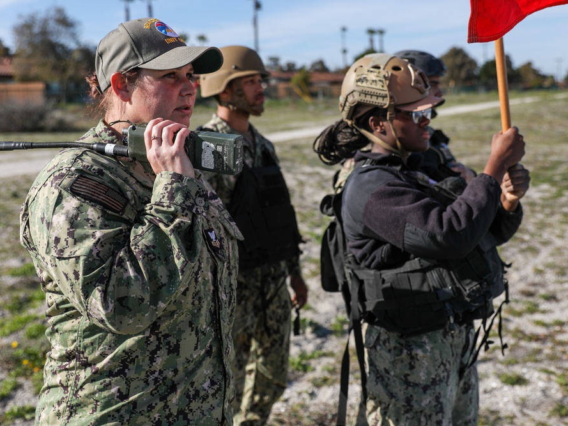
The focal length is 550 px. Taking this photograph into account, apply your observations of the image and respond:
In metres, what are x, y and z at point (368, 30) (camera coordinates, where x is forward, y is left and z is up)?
(62.81, -9.59, 20.70)

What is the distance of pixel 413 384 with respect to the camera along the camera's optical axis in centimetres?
238

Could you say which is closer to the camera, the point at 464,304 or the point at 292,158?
the point at 464,304

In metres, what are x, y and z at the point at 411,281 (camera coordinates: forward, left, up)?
(2.37, -0.55, -0.30)

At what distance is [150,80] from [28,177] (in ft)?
29.1

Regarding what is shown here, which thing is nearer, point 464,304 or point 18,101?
point 464,304

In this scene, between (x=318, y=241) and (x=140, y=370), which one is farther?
(x=318, y=241)

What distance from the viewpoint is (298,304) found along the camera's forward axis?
12.5ft

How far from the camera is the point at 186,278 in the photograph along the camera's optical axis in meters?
1.56

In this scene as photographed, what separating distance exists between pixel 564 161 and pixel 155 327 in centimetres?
1186

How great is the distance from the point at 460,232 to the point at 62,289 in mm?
1454

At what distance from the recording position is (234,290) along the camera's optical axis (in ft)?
6.70

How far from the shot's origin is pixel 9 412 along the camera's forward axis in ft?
11.3

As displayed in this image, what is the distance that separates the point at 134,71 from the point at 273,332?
6.78 feet

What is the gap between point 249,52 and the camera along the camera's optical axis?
3.89 m

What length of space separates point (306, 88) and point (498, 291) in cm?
3979

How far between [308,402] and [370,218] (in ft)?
5.94

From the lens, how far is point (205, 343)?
6.04 feet

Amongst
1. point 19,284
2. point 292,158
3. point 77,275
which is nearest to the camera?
point 77,275

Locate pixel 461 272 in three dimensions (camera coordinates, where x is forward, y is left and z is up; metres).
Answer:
(2.34, -0.75, -0.25)

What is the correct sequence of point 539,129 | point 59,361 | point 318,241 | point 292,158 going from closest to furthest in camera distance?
1. point 59,361
2. point 318,241
3. point 292,158
4. point 539,129

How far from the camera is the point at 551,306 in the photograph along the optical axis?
4.98m

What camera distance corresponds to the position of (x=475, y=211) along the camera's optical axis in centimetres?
218
